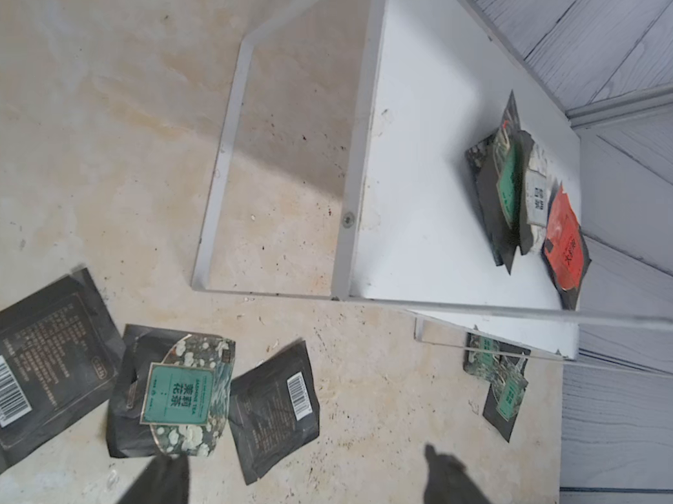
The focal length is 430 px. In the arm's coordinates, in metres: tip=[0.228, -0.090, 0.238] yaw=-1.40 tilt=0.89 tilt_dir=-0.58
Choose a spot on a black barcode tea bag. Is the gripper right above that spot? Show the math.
Black barcode tea bag: at (27, 368)
Spot straight below the gripper: (54, 350)
Error right in the picture ≈ -0.014 m
Error up in the picture ≈ -0.009 m
Picture right, in the arm's axes = (cos(yaw), sin(yaw)) = (cos(-1.40), sin(-1.40)) = (0.170, -0.985)
Picture up, in the arm's axes = (-sin(yaw), cos(yaw)) = (0.985, 0.170)
Move = error right × picture right + error up × picture up = -0.014 × (0.170, -0.985) + (-0.009) × (0.985, 0.170) = (-0.011, 0.012) m
Goal = tip + move = (0.228, -0.090) + (-0.011, 0.012) = (0.217, -0.078) m
Distance to move = √((-0.011)² + 0.012²) = 0.016 m
Lined up (within 0.02 m)? 0.016 < 0.02, so yes
